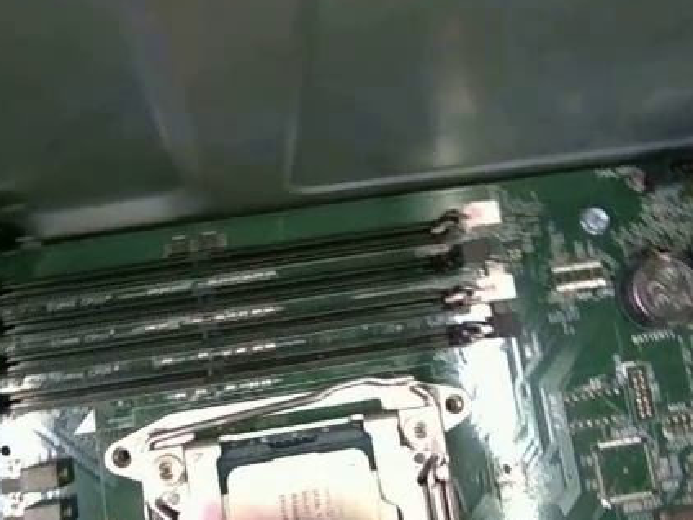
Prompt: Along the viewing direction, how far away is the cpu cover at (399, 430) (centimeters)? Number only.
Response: 17.6

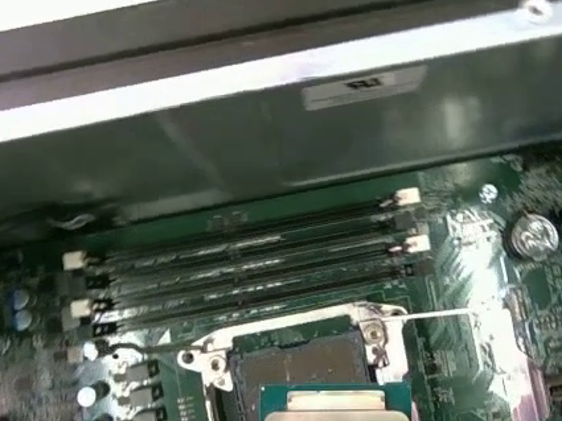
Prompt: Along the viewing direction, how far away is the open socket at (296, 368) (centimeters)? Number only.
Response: 22.3

